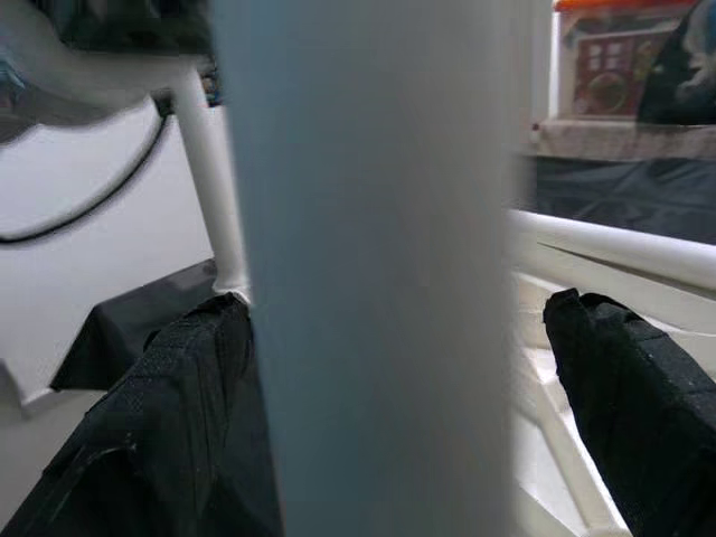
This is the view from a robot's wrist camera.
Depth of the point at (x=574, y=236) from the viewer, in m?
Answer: 0.45 m
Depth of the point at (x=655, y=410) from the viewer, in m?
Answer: 0.07 m
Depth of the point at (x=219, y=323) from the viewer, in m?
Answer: 0.09 m
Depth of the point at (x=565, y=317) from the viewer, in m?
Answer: 0.09 m
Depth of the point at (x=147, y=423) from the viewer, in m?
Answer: 0.06 m
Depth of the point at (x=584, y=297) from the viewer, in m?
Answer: 0.10 m
